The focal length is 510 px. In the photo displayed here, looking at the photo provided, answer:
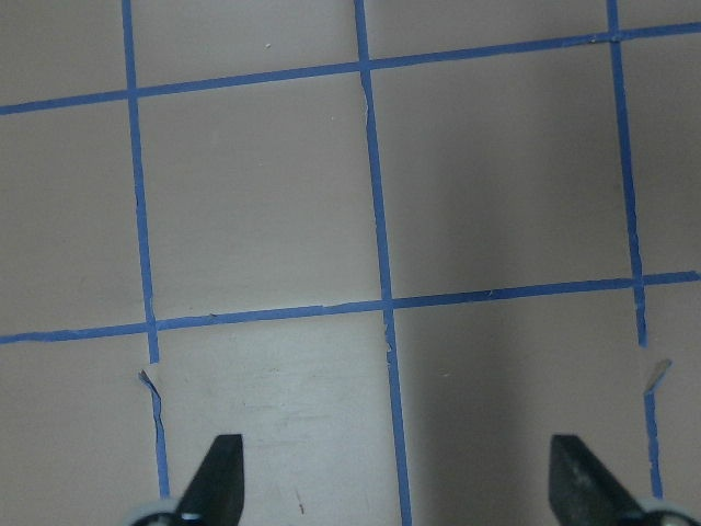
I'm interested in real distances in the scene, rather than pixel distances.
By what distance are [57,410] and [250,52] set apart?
1.372 feet

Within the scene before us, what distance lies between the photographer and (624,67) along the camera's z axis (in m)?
0.489

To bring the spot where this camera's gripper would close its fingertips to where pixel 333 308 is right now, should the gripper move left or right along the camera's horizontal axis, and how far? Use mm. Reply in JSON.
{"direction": "left", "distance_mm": 34}

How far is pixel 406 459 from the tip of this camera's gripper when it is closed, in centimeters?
36.7

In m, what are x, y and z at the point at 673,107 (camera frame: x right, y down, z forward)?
(0.306, -0.148, 0.486)

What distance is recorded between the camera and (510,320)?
0.494 metres

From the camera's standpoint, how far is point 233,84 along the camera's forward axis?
51.4 centimetres

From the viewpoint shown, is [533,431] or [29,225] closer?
[533,431]

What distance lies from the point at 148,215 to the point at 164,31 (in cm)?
19.0

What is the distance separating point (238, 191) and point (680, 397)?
47.5 centimetres

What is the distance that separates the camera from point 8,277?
52.7cm

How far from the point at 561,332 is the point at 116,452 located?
46.3cm

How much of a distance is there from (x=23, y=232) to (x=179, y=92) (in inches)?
8.62

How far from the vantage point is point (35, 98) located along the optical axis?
1.730 ft

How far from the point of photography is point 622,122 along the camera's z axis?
19.24 inches

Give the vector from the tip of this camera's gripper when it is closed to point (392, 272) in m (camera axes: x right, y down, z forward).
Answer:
(0.025, -0.048, 0.341)

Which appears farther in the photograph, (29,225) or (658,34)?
(29,225)

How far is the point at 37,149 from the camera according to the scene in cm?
52.6

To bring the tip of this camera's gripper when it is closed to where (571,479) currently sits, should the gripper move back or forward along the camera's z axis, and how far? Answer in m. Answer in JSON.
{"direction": "back", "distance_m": 0.030}

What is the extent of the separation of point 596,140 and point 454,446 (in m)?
0.328

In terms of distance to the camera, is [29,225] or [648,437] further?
[29,225]

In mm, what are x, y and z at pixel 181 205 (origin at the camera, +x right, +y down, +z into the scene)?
(-177, -58, 516)

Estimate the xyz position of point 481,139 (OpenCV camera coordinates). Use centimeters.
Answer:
(12.4, -12.0, 49.7)

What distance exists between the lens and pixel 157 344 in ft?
1.695

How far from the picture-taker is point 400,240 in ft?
1.644
